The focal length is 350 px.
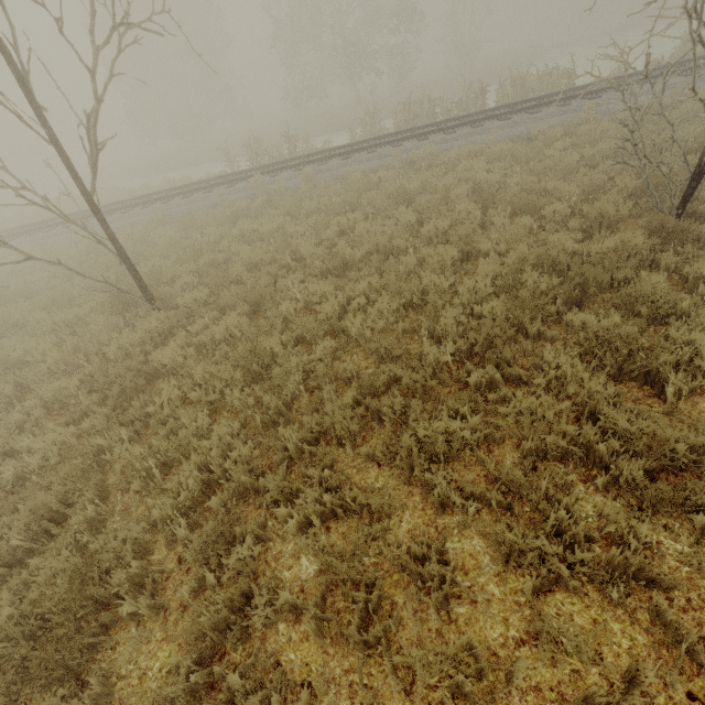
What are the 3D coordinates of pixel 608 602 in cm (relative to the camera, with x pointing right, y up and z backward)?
(188, -183, -259)

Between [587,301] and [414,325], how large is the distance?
2317 mm

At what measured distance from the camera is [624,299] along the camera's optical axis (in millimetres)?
4516

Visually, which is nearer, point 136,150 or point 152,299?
point 152,299

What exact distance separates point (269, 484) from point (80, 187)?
6446 millimetres

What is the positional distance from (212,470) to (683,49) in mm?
23420

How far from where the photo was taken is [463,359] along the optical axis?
15.8 feet

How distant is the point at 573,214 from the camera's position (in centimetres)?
722

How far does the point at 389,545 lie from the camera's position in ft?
10.6

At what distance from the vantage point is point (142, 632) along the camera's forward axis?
3.02m

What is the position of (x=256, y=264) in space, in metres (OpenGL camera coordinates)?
(-2.30, 2.09, -8.42)

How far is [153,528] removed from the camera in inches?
140

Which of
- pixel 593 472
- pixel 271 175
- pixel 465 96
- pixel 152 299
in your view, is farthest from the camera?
pixel 465 96

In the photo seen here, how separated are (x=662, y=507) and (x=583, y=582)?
0.89 metres

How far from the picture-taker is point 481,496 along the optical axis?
3.25 m

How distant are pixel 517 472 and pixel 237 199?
540 inches

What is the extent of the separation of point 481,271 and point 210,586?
17.7ft

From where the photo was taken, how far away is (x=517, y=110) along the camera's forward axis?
13.0 m

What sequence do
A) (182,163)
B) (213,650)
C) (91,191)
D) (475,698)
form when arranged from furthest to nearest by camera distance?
(182,163), (91,191), (213,650), (475,698)

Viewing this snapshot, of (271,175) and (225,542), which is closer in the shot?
(225,542)

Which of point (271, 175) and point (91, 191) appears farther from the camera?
point (271, 175)

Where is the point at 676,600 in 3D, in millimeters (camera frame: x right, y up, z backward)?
(2313, -1771, -2514)
